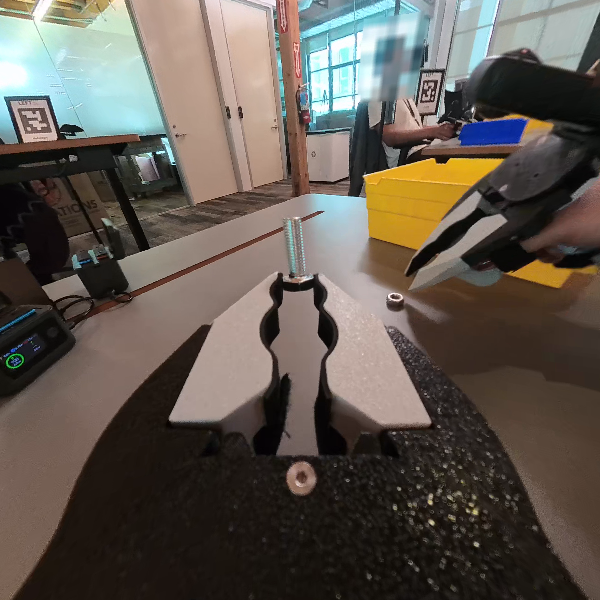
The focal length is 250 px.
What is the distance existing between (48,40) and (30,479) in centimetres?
408.2

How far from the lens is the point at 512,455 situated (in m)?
0.155

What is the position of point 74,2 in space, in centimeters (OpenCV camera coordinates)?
(-220.9, -290.5, 247.3)

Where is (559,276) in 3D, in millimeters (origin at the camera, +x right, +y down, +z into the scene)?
(282, -26, 282)

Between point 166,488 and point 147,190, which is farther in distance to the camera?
point 147,190

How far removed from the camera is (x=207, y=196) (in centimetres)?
404.2

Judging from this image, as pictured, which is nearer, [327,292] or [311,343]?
[327,292]

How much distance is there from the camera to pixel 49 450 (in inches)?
7.06

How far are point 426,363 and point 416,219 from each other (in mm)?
352

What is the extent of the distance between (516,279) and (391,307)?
0.166 m

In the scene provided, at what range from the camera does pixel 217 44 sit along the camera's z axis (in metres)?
3.471

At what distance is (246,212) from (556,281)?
11.086ft

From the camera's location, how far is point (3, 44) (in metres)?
2.220

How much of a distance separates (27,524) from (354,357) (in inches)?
8.48

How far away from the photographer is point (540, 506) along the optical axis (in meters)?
0.134

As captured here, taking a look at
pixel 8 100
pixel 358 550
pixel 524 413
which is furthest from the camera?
pixel 8 100

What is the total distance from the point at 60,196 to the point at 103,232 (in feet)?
1.668

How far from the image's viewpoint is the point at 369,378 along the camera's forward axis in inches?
2.95

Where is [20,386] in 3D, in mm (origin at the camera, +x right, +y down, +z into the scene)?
(-249, 76, 223)

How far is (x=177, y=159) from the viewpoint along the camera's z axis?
348.9 centimetres

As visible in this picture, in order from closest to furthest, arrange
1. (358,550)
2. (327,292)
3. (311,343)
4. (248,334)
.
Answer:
(358,550) < (248,334) < (327,292) < (311,343)

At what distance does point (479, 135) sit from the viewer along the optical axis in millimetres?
1450
